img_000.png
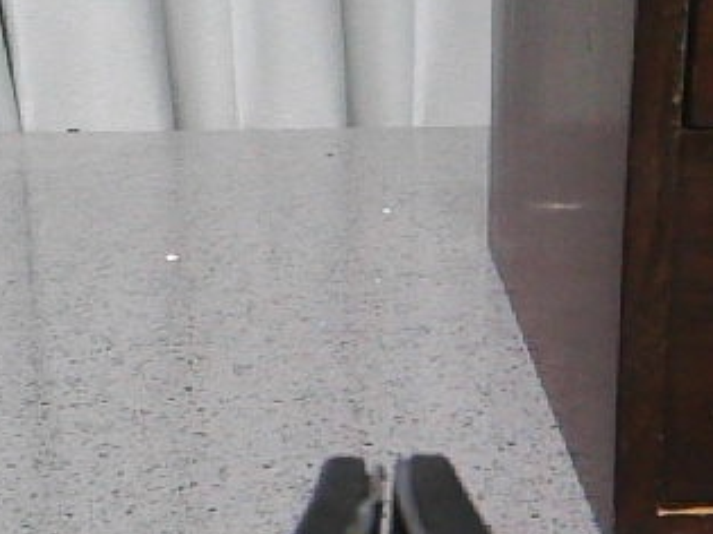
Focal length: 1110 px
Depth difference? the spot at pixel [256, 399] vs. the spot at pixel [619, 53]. approx. 0.125 m
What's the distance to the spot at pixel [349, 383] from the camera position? approx. 0.400 m
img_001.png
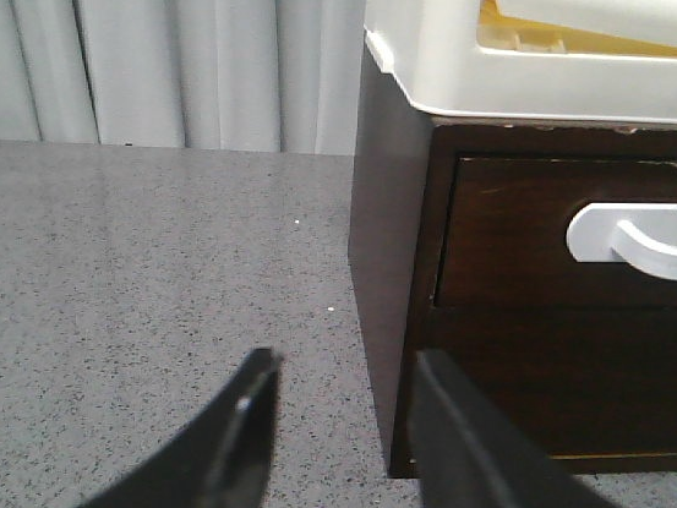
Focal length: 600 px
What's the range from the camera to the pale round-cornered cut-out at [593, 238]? approx. 0.277 m
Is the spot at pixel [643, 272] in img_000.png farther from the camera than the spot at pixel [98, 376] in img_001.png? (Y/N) N
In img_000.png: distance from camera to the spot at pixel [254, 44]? approx. 0.753 m
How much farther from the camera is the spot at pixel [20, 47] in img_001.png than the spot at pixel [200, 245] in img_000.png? 0.161 m
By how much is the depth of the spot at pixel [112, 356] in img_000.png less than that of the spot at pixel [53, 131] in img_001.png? 0.329 m
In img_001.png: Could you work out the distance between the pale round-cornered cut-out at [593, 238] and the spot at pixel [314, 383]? approx. 0.214 m
